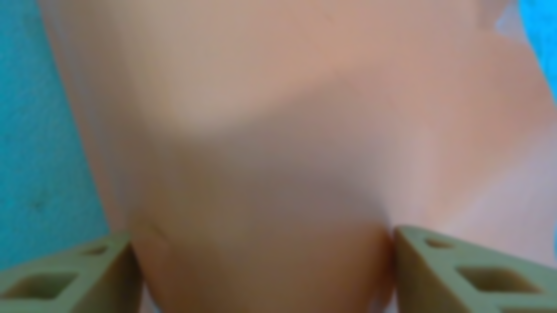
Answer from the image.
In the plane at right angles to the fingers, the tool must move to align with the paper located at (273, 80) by 0.2 centimeters right and 4.6 centimeters up.
